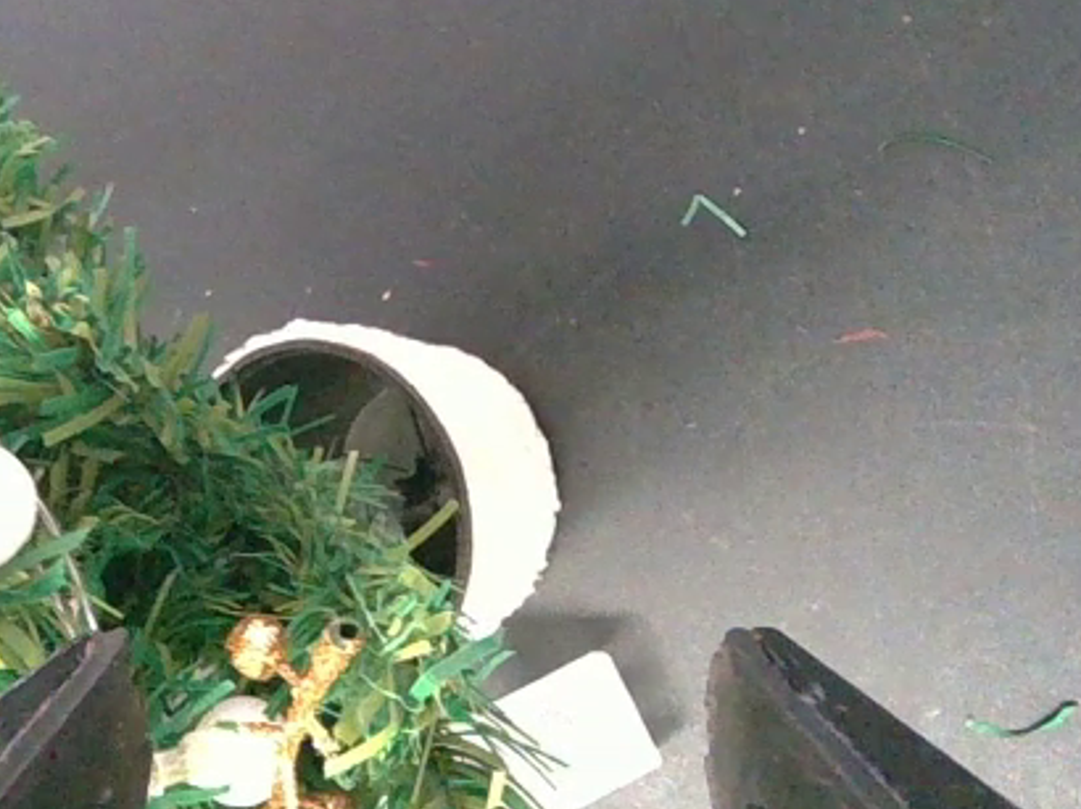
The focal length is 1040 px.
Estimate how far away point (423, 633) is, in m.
0.13
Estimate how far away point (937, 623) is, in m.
0.25
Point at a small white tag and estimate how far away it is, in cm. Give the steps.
Position in the image: (581, 715)
Edge pixels: (541, 677), (601, 797)
Size in the image = sqrt((601 - 541)**2 + (797 - 677)**2) = 134 px
True size ~ 3.9 cm
Distance from the camera = focal length * true size / size in the image = 1040 * 3.9 / 134 = 30.3 cm
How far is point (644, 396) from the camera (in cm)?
29.1
